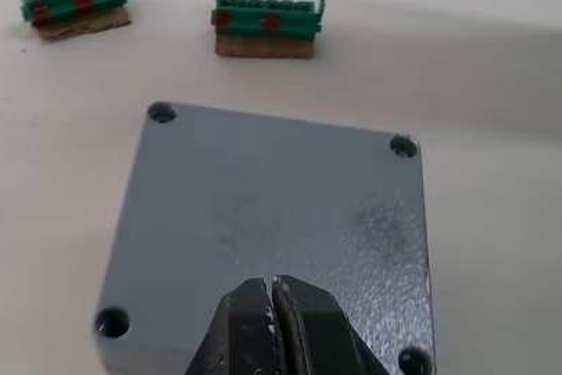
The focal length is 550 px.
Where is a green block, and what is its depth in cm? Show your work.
Position in the image: (269, 17)
Endpoints: (211, 16), (321, 19)
Apparent size = √((321 - 211)² + (19 - 16)²) = 110 px
Real size ≈ 4.8 cm
Distance from the camera = focal length · real size / apparent size = 550 · 4.8 / 110 = 24.0 cm
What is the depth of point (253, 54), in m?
0.24
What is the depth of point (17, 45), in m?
0.23
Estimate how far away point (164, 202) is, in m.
0.13
